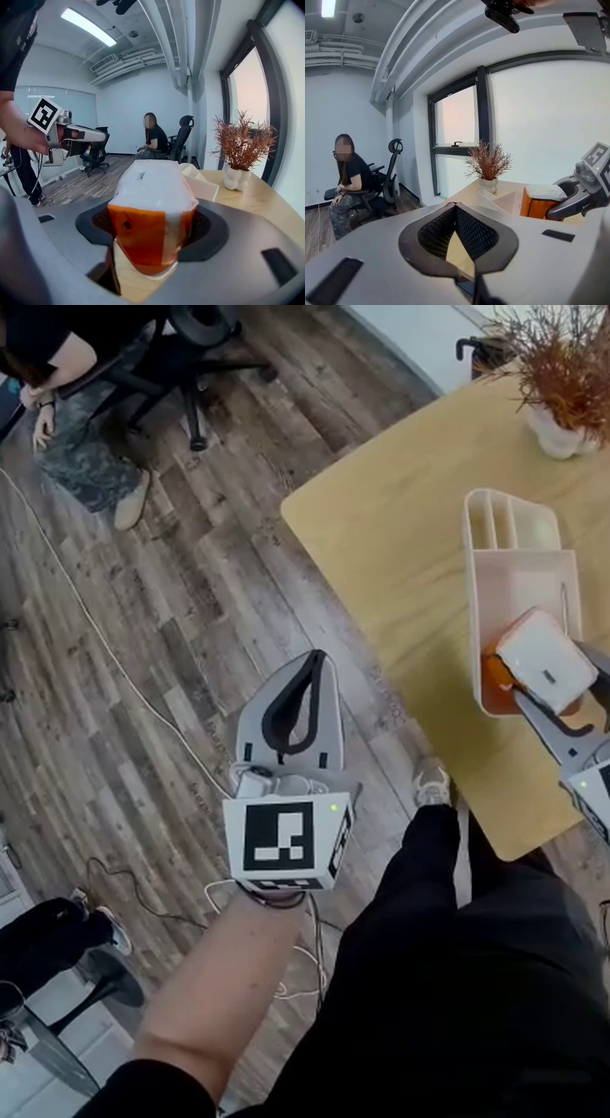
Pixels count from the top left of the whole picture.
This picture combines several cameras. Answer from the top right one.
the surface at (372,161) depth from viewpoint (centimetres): 164
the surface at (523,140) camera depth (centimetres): 80
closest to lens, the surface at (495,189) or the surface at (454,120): surface at (495,189)
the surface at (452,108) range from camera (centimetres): 123
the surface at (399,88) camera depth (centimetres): 137
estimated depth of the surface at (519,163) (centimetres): 85
